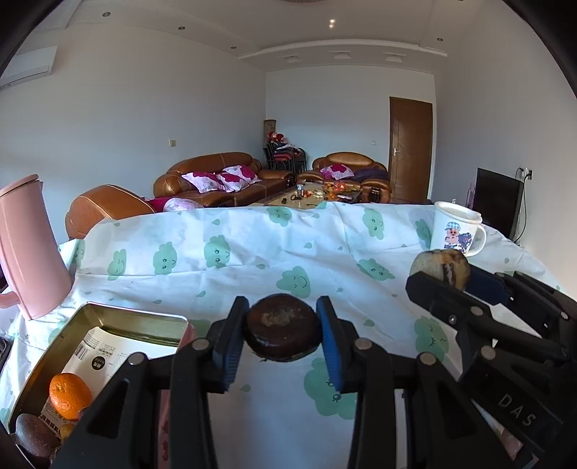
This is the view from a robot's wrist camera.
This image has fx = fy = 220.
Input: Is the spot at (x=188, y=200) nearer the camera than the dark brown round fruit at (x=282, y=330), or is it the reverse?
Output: the dark brown round fruit at (x=282, y=330)
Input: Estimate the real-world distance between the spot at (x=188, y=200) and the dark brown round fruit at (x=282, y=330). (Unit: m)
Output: approximately 1.50 m
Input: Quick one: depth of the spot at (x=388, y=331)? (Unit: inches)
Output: approximately 8 in
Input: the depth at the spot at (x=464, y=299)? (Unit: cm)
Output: approximately 8 cm
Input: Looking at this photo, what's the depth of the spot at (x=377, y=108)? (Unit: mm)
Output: approximately 3381 mm
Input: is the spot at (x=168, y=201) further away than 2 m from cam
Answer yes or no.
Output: no
